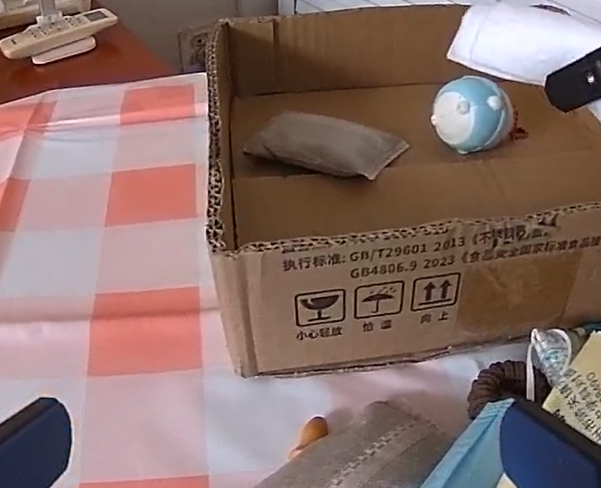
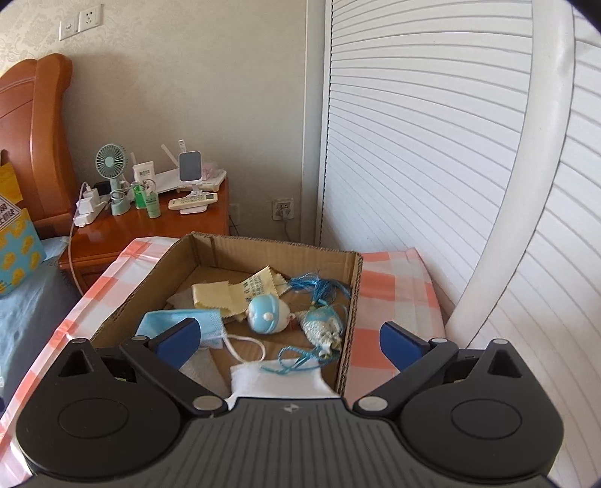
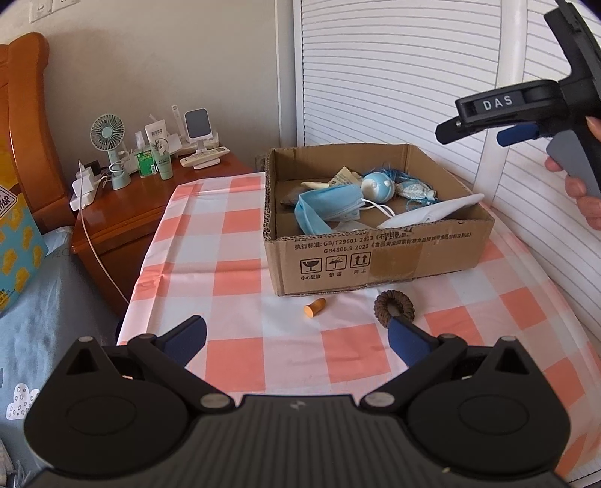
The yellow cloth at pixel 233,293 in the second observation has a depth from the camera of 37.2 cm.
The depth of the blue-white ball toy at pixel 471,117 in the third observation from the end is 37.7 cm.
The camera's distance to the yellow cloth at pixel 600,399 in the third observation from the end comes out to 24.0 cm.
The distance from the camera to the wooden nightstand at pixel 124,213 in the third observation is 54.3 cm.
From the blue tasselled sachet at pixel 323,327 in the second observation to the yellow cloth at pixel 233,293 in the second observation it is 13.9 cm.
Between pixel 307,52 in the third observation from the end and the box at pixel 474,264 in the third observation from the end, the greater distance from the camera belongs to pixel 307,52 in the third observation from the end.
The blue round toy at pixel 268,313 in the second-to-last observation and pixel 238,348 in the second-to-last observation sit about 5.7 cm from each other.
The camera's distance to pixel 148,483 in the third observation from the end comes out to 25.8 cm.
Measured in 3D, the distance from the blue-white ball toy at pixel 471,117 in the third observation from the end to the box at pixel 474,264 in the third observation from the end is 14.1 cm.
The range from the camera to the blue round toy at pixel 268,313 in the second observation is 29.7 cm.
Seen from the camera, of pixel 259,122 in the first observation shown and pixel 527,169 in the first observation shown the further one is pixel 259,122 in the first observation shown.
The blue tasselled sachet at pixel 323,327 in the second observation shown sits 29.6 cm from the camera.
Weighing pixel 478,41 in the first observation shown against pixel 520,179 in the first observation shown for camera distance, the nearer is pixel 478,41 in the first observation shown.
